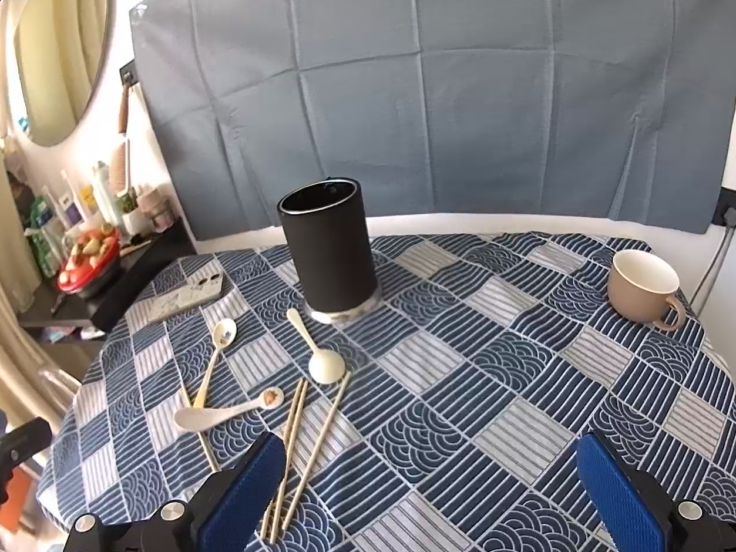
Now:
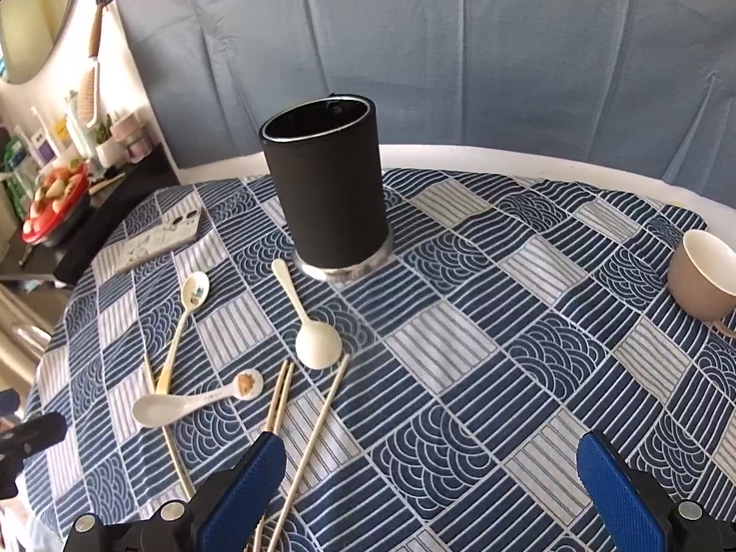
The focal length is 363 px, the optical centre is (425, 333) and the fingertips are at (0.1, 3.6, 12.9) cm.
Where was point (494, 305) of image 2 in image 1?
[461, 329]
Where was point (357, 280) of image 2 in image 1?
[354, 320]
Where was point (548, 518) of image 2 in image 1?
[513, 479]
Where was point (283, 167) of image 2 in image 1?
[296, 233]
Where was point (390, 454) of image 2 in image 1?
[384, 438]
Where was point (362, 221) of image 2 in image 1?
[356, 273]
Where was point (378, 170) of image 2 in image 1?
[366, 236]
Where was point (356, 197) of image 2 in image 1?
[351, 256]
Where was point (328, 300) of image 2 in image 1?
[333, 336]
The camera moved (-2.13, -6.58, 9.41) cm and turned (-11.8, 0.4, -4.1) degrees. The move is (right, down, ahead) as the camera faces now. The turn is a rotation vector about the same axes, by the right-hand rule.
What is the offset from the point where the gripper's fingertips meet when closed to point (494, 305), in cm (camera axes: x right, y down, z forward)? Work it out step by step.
In image 1: (461, 329)
Lens distortion: small
Without the rotation = (461, 329) rotated by (11.8, -0.4, 4.1) degrees = (462, 256)
Parallax in y = 256 - 305 = -49 px
Pixels from centre = 256 - 333 = -77 px
Depth = (focal length * move down - pixels from centre * move ahead) / parallax = (363 * (-6.58) - (-77) * 9.41) / (-49) = (-2388.54 - (-724.57)) / (-49) = -1663.97 / (-49) = 34.0 cm
Right of the camera = (x - centre x) * depth / focal length = (494 - 425) * 34.0 / 363 = 6.5 cm
Down from the camera = (y - centre y) * depth / focal length = (305 - 333) * 34.0 / 363 = -2.6 cm
From the fingertips = (right, down, depth) - fingertips = (6.5, -2.6, 34.0) - (0.1, 3.6, 12.9) = (6.4, -6.2, 21.1) cm
Between the fingers? no
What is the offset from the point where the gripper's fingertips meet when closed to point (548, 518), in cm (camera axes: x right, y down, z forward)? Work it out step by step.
In image 1: (513, 479)
Lens distortion: too large to triangulate
Estimated depth: about 23.7 cm
Right of the camera: about 9.3 cm
Down from the camera: about 14.0 cm
From the fingertips = (right, down, depth) - fingertips = (9.3, 14.0, 23.7) - (0.1, 3.6, 12.9) = (9.2, 10.4, 10.8) cm
Between the fingers? no
